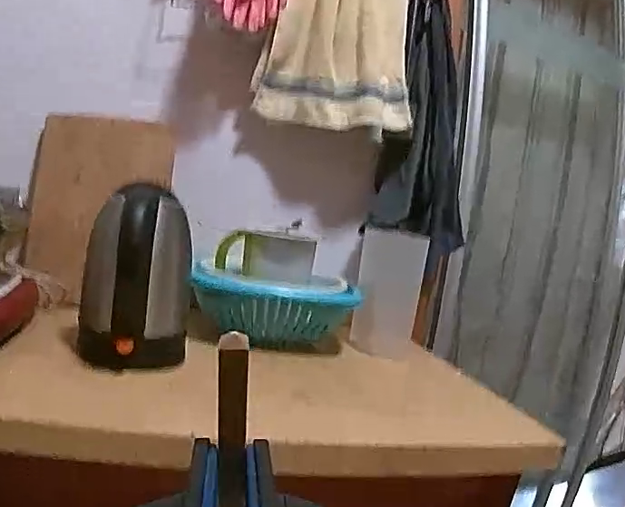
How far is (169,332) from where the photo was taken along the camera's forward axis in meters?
0.687

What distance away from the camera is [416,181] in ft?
3.535

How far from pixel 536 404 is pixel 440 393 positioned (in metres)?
1.077

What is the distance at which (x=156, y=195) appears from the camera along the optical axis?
65.7cm

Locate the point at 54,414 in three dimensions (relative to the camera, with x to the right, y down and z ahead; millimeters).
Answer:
(-251, 156, 490)

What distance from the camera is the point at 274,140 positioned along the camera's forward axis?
1091 millimetres

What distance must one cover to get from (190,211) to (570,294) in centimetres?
123.9

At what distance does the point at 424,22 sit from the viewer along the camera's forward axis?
106.9 cm

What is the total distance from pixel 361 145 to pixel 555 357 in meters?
1.029

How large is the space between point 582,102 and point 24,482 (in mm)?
1777

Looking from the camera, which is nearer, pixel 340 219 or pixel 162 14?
pixel 162 14

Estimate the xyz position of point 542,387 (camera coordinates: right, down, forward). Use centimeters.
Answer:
(75.9, 41.0, 167.2)

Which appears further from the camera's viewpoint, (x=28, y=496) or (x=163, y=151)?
(x=163, y=151)

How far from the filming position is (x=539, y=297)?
163.6 cm

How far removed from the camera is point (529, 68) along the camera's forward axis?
1547 millimetres

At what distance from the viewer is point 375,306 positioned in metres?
0.949

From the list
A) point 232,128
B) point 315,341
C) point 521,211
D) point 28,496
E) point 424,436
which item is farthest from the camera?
point 521,211
